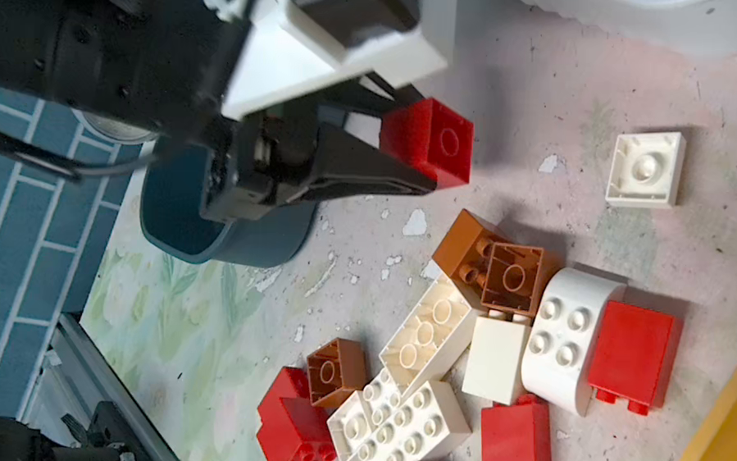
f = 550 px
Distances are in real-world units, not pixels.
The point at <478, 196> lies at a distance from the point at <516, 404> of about 124 mm.
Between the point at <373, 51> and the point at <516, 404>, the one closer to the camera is the point at <373, 51>.
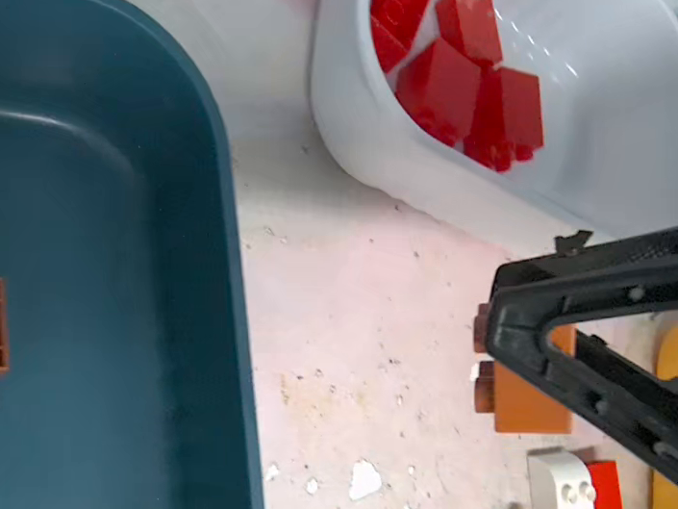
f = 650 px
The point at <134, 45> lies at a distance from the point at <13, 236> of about 83 mm.
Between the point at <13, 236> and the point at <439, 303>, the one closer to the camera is the point at <13, 236>.
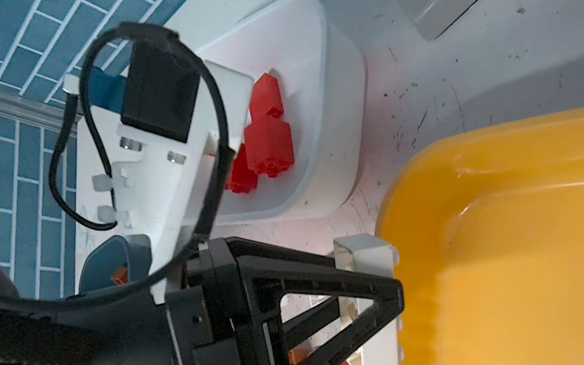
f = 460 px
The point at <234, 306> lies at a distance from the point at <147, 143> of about 91 mm.
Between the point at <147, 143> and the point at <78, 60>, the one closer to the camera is the point at <147, 143>.
